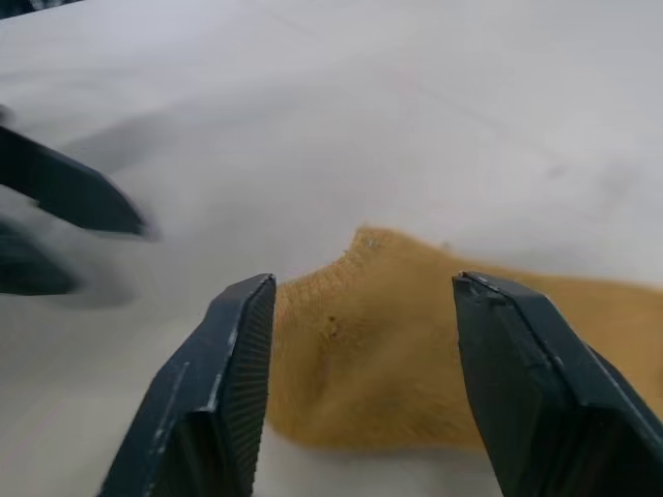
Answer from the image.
the point at (527, 312) z distance from camera: 0.07 metres
sensor-to-point at (114, 213) distance: 0.19 metres
distance the point at (357, 430) to the point at (114, 213): 0.15 metres
camera depth of the point at (357, 430): 0.11 metres
nearer of the point at (155, 249) and the point at (520, 315): The point at (520, 315)
true distance the point at (202, 337) to the point at (333, 314): 0.08 metres
